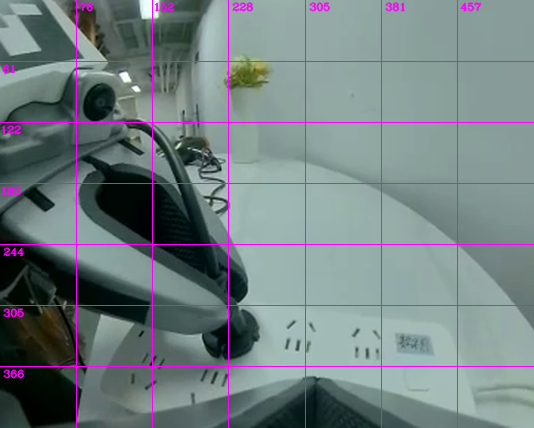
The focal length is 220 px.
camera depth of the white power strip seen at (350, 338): 12 cm
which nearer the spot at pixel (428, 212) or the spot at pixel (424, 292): the spot at pixel (424, 292)
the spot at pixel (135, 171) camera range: 12 cm
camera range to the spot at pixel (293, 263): 25 cm
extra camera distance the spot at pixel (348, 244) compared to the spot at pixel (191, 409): 23 cm
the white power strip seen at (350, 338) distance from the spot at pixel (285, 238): 20 cm
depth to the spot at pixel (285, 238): 31 cm
